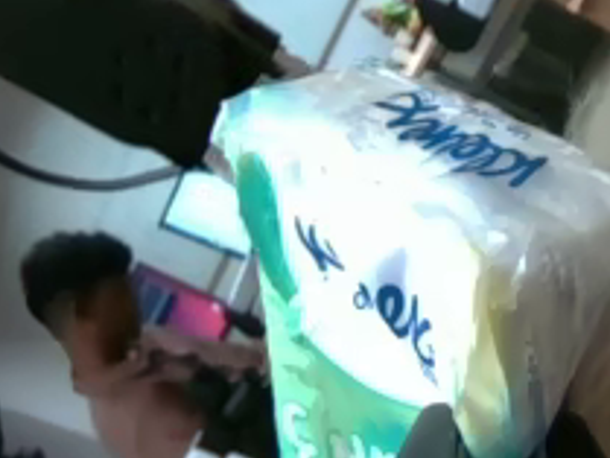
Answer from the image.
I need the actual distance from the point at (118, 383) to the point at (10, 68), not the on-screen one.

204.8 centimeters

camera to the point at (7, 39) distance pls

41.7 centimeters

The point at (141, 380) — depth?

239.3 centimeters

Which is at a greater distance from the camera, the point at (579, 447) or the point at (10, 68)?

The point at (10, 68)

Where along the depth axis is the point at (208, 39), counting from the camera?

40.8 centimeters

Now find how far the point at (7, 39) is from the point at (579, 447).

37.7 centimeters

Along the viewing direction, how far away is the point at (118, 383)?

240.4 centimeters

Give me the range from the camera to the point at (112, 354).

237.6 centimeters

